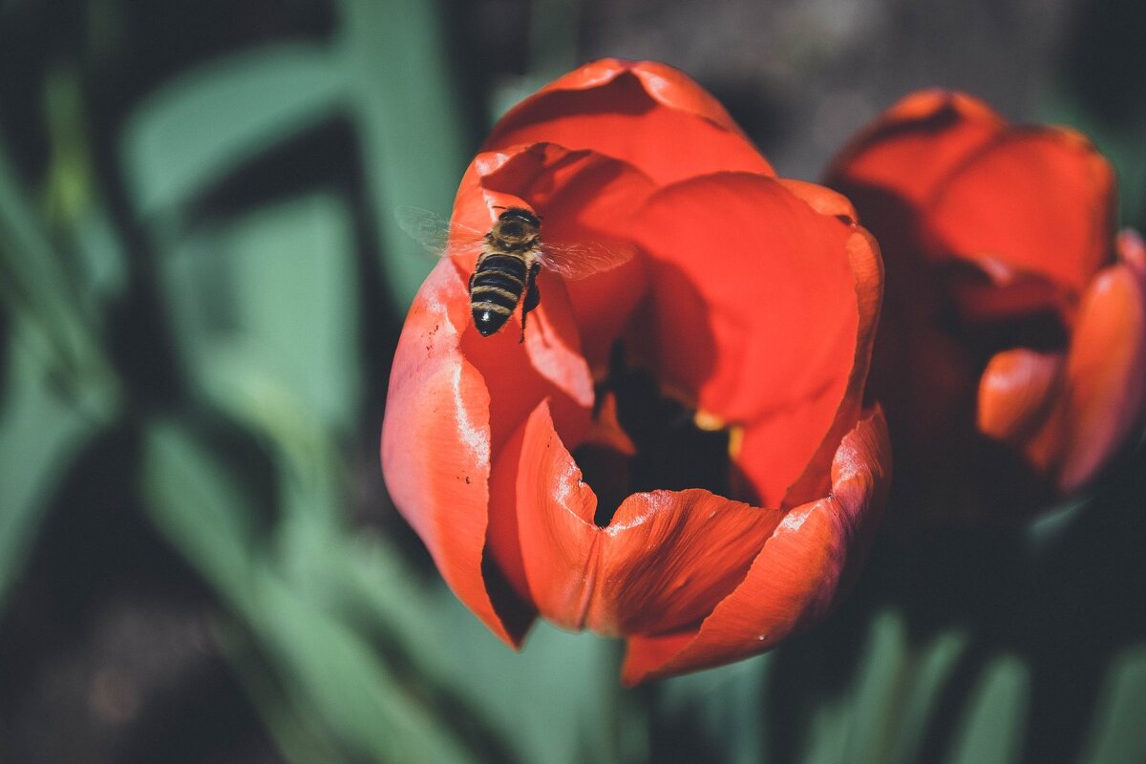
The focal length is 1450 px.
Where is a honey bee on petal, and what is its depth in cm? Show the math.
Location: (505, 260)
Edges: (400, 225), (626, 260)
Apparent size = √((626 - 400)² + (260 - 225)²) = 229 px
True size ≈ 2.4 cm
Distance = focal length × true size / apparent size = 1450 × 2.4 / 229 = 15.2 cm
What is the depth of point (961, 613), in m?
0.194
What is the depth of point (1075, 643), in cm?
19.8
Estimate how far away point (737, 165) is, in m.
0.146
